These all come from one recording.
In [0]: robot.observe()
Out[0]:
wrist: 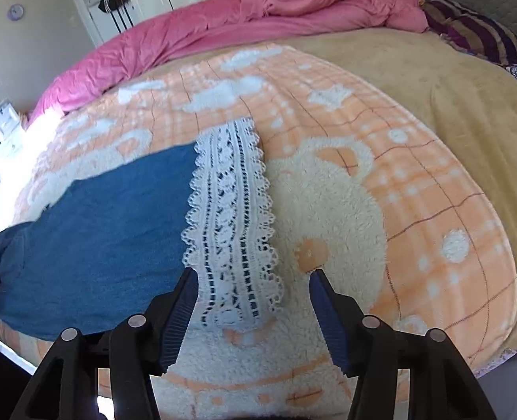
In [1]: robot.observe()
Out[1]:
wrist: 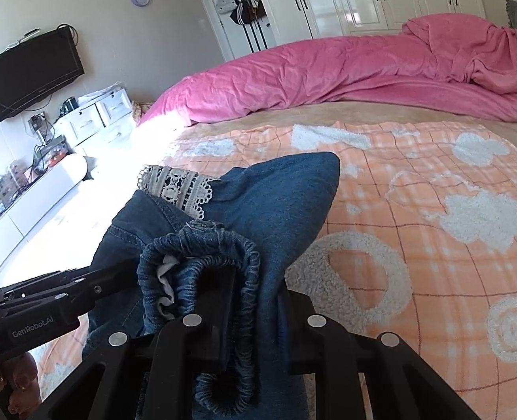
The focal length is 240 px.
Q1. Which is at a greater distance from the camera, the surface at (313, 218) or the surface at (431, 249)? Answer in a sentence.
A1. Given the surface at (313, 218) and the surface at (431, 249), the farther one from the lens is the surface at (431, 249).

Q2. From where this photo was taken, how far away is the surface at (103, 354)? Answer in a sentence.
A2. Measured from the camera, the surface at (103, 354) is 2.1 in away.

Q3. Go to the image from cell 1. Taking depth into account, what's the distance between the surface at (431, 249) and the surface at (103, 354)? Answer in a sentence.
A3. The distance of the surface at (431, 249) from the surface at (103, 354) is about 9.9 in.

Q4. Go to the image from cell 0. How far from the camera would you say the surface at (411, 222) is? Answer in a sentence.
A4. The distance between the lens and the surface at (411, 222) is 6.3 in.

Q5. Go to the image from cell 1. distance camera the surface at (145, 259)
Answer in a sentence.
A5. In camera coordinates, the surface at (145, 259) has a depth of 3.9 in.

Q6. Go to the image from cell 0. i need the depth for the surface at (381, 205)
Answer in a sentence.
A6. Measured from the camera, the surface at (381, 205) is 6.9 in away.

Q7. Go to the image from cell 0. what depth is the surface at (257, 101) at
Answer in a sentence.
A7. Seen from the camera, the surface at (257, 101) lies at a depth of 12.8 in.

